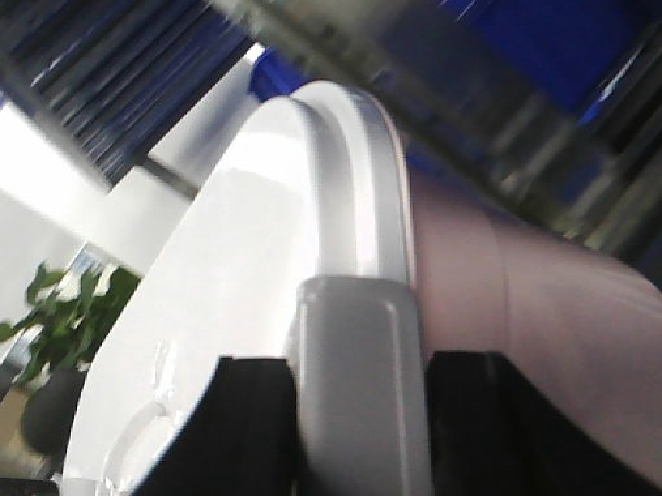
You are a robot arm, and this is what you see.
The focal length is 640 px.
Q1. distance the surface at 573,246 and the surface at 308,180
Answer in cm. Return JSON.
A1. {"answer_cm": 7.3}

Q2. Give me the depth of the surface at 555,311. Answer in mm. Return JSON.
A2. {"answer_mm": 143}

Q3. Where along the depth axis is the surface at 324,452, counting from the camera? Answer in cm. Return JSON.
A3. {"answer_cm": 9.1}

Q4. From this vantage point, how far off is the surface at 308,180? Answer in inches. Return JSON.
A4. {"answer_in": 5.3}

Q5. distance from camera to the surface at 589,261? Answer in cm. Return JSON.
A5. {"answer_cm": 15.6}

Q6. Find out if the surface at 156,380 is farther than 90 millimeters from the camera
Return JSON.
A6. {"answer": true}

